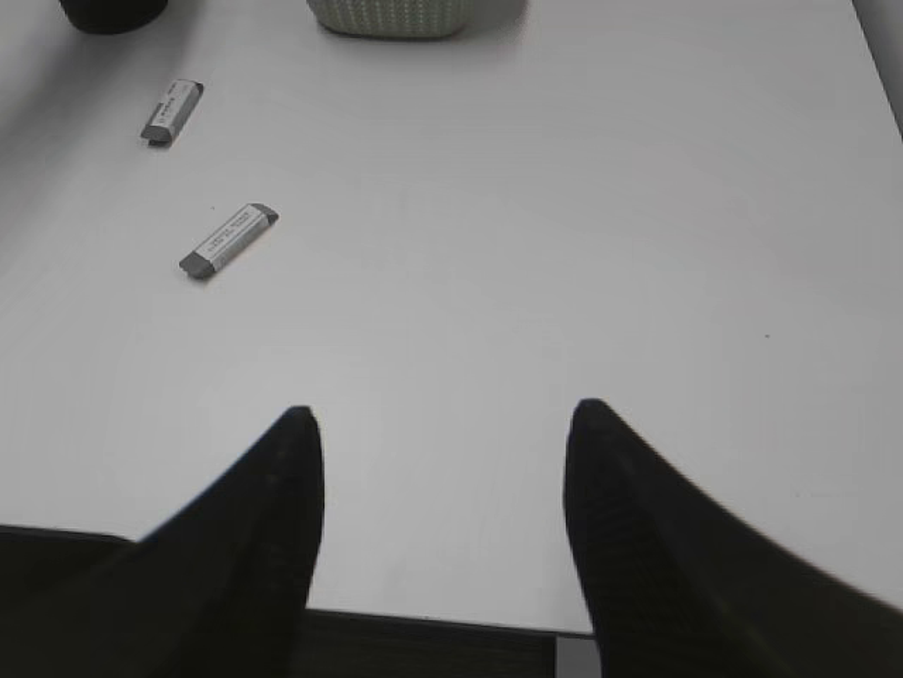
Turn this picture through a half turn: is the eraser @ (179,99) then on the left or right of it? Right.
After a pan to centre the eraser that goes twice as far as needed, on which side of centre does the eraser end up, right or left? Right.
